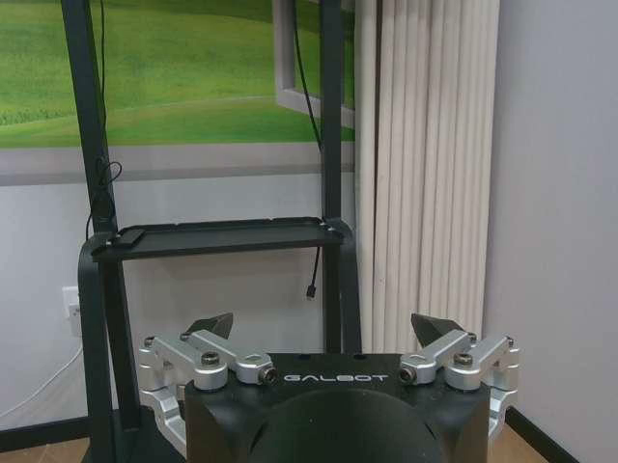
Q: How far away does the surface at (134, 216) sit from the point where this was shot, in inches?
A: The depth is 37.6 inches.
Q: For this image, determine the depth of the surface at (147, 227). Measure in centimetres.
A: I'd estimate 91.3 centimetres.
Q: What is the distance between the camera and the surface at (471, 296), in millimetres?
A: The surface at (471, 296) sits about 1066 millimetres away.
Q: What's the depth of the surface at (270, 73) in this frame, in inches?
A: Its depth is about 37.6 inches.
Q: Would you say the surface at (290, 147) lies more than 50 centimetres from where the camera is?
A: yes
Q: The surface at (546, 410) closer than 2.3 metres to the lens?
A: yes
